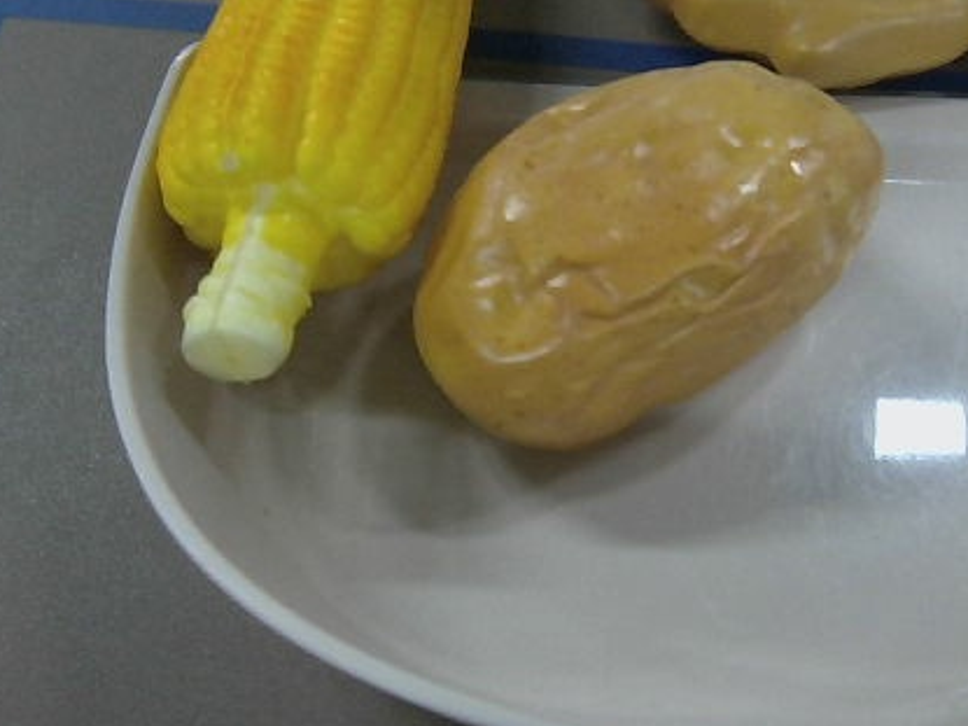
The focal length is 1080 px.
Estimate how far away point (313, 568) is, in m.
0.21
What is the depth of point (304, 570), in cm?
21.1
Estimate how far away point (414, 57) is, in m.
0.21
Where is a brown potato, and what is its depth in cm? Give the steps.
Pixel: (661, 222)
Endpoints: (435, 375), (839, 106)
Span in pixels = √((839 - 435)² + (375 - 106)²) = 485 px
Actual span ≈ 9.1 cm
Distance from the camera = focal length × actual span / span in pixels = 1080 × 9.1 / 485 = 20.3 cm
